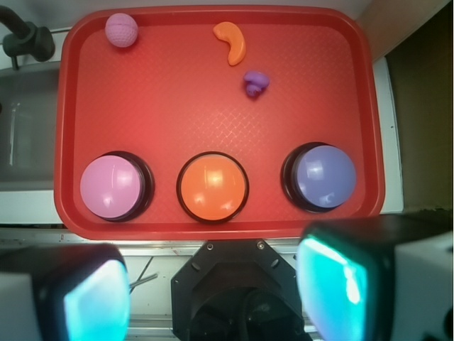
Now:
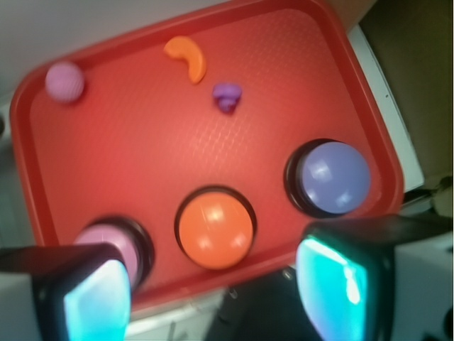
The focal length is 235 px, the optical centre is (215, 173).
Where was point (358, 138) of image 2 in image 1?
[355, 154]
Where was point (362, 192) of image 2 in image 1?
[344, 195]
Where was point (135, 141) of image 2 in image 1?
[166, 98]
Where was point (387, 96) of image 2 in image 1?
[392, 127]
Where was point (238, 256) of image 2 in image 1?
[223, 217]
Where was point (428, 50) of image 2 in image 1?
[436, 95]
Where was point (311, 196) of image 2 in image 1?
[301, 187]
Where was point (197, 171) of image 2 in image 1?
[211, 138]
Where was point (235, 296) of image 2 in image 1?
[210, 248]
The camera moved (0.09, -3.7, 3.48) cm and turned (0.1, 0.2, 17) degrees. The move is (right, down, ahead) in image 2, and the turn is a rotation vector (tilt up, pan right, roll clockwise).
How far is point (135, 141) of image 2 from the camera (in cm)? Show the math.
In image 1: (166, 98)
Lens distortion: small
Corrected for the turn = (166, 98) rotated by (-0.1, -0.2, -17) degrees = (145, 116)
Parallax in y = 116 − 141 = -25 px
Pixels from centre = 116 − 173 = -57 px
Depth = (focal length × move down − pixels from centre × move ahead) ÷ parallax = (235 × (-3.7) − (-57) × 3.48) ÷ (-25) = (-869.5 − (-198.36)) ÷ (-25) = -671.14 ÷ (-25) = 26.8 cm
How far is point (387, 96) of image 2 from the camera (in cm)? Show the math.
In image 1: (392, 127)
Lens distortion: too large to triangulate
Estimated depth ≈ 27.8 cm
